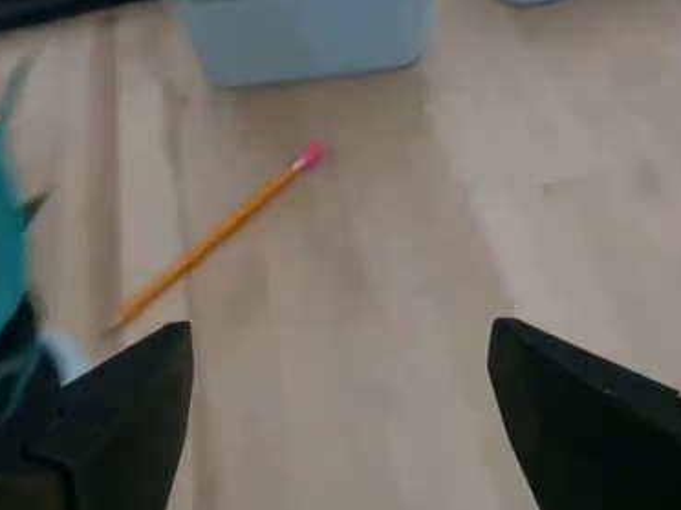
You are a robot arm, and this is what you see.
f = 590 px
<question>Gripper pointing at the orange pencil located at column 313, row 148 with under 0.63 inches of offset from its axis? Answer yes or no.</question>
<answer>No.</answer>
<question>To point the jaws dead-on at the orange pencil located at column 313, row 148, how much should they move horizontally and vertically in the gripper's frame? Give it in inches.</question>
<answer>Right: 0.4 inches and down: 1.2 inches.</answer>
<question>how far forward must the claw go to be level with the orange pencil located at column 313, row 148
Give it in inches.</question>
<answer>Approximately 12.7 inches.</answer>
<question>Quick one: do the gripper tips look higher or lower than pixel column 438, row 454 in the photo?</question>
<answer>Higher.</answer>
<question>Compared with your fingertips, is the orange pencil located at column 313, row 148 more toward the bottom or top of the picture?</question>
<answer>Top.</answer>
